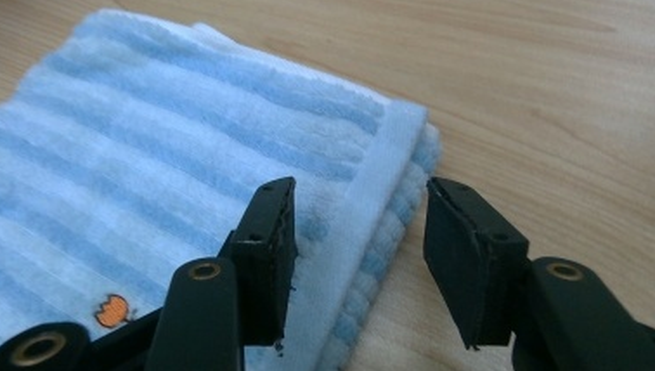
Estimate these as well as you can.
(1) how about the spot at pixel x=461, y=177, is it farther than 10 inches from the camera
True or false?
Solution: False.
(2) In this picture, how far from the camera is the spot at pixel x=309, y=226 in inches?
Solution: 4.2
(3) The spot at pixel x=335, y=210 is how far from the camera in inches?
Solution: 4.2
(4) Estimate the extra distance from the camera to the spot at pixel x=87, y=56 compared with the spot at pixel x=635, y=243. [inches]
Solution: 1.1
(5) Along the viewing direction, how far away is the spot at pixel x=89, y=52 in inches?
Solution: 5.7
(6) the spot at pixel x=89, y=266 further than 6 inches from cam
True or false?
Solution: False.
